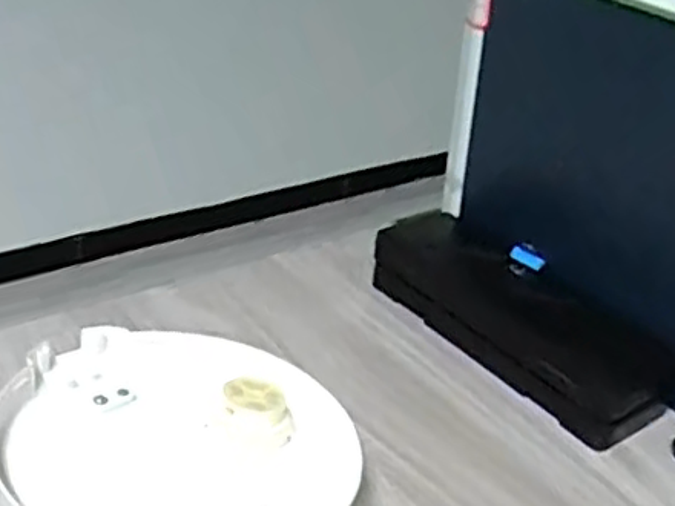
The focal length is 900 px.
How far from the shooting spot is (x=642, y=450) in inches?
24.75

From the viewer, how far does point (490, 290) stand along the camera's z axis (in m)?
0.727

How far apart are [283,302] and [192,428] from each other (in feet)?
0.633

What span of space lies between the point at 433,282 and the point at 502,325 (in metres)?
0.077

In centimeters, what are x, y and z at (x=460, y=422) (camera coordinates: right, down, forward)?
(8.7, 11.9, 63.1)

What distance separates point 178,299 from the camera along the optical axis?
0.715 meters

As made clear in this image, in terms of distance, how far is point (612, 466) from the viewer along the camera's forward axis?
61.2 centimetres

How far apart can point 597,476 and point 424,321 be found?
18.9cm

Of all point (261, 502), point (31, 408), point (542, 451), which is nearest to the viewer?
point (261, 502)

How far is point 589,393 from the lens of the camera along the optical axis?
0.643 meters

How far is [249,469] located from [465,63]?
1.253 ft

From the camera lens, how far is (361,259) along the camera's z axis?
2.627 ft

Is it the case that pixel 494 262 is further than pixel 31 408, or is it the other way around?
pixel 494 262

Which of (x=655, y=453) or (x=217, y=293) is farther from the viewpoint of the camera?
(x=217, y=293)

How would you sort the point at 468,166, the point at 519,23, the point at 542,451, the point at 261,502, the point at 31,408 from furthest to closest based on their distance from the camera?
the point at 468,166 > the point at 519,23 > the point at 542,451 > the point at 31,408 > the point at 261,502

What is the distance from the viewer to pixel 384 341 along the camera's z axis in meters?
0.692

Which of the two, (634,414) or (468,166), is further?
(468,166)

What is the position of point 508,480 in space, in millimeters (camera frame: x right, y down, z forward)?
(111, 148, 585)

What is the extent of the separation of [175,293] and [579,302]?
1.038 feet

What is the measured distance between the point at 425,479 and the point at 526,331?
16.7 centimetres

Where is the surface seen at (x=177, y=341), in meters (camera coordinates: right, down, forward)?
(-0.103, 0.057, 0.573)

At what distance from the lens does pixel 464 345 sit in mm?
710

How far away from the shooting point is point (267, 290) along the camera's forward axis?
0.722 metres
